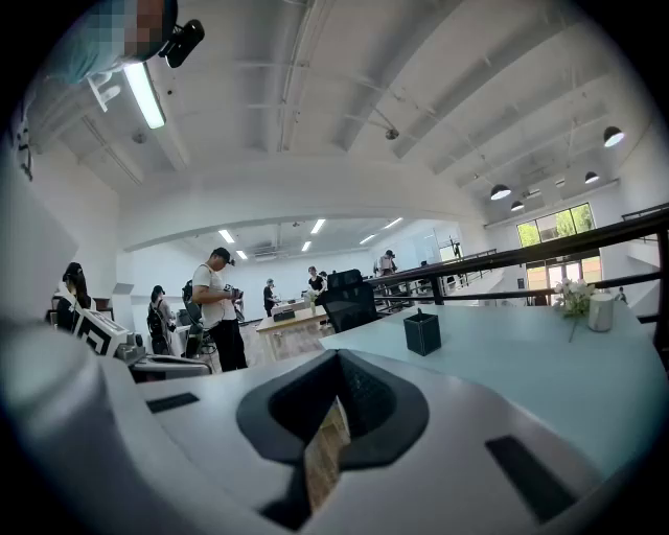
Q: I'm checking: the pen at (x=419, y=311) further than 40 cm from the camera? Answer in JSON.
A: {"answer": true}
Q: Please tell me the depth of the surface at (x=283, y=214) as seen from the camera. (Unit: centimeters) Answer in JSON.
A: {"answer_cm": 232.0}
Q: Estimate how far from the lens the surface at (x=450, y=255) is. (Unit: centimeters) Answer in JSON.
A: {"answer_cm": 483.0}
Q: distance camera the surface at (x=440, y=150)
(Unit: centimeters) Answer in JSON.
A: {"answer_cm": 312.9}
